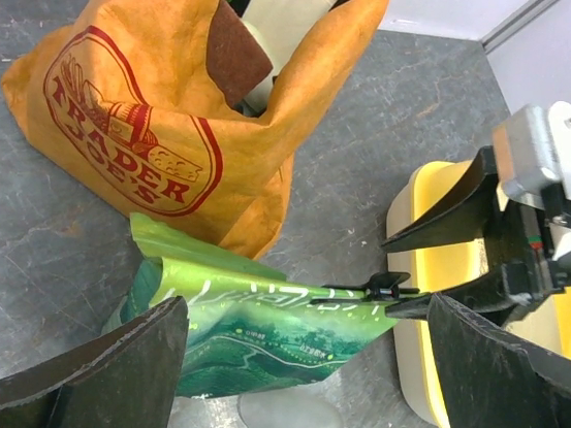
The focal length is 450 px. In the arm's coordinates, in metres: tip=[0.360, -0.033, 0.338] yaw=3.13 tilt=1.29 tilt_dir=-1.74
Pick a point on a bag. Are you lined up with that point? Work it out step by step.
Bag: pixel (122, 112)
Where the gripper would land if lowered straight down: (143, 378)
Gap right in the picture ≈ -0.064 m
Gap up in the picture ≈ 0.148 m
Picture right, in the arm's axes = (cos(yaw), sin(yaw)) = (cos(3.13), sin(3.13)) = (-1.000, 0.012)
Picture up, in the arm's axes = (-sin(yaw), cos(yaw)) = (-0.012, -1.000)
Move = gap right × picture right + gap up × picture up = -0.064 × (-1.000, 0.012) + 0.148 × (-0.012, -1.000) = (0.062, -0.149) m
New position = tip + move = (0.360, -0.033) + (0.062, -0.149) = (0.422, -0.182) m
Distance to move = √(0.062² + (-0.149)²) = 0.161 m
Lined up (within 0.02 m)? 0.161 ≥ 0.02, so no
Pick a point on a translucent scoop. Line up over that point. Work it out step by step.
Translucent scoop: pixel (289, 417)
Where the gripper would land if lowered straight down: (143, 378)
Gap right in the picture ≈ 0.152 m
Gap up in the picture ≈ -0.033 m
Picture right, in the arm's axes = (cos(yaw), sin(yaw)) = (cos(3.13), sin(3.13)) = (-1.000, 0.012)
Picture up, in the arm's axes = (-sin(yaw), cos(yaw)) = (-0.012, -1.000)
Move = gap right × picture right + gap up × picture up = 0.152 × (-1.000, 0.012) + (-0.033) × (-0.012, -1.000) = (-0.152, 0.035) m
New position = tip + move = (0.360, -0.033) + (-0.152, 0.035) = (0.208, 0.002) m
Distance to move = √((-0.152)² + 0.035²) = 0.156 m
Lined up to begin with (within 0.02 m)? 0.156 ≥ 0.02, so no
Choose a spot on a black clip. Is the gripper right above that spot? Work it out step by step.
Black clip: pixel (381, 289)
Where the gripper would land if lowered straight down: (143, 378)
Gap right in the picture ≈ 0.127 m
Gap up in the picture ≈ 0.053 m
Picture right, in the arm's axes = (cos(yaw), sin(yaw)) = (cos(3.13), sin(3.13)) = (-1.000, 0.012)
Picture up, in the arm's axes = (-sin(yaw), cos(yaw)) = (-0.012, -1.000)
Move = gap right × picture right + gap up × picture up = 0.127 × (-1.000, 0.012) + 0.053 × (-0.012, -1.000) = (-0.128, -0.051) m
New position = tip + move = (0.360, -0.033) + (-0.128, -0.051) = (0.232, -0.084) m
Distance to move = √((-0.128)² + (-0.051)²) = 0.138 m
Lined up (within 0.02 m)? 0.138 ≥ 0.02, so no
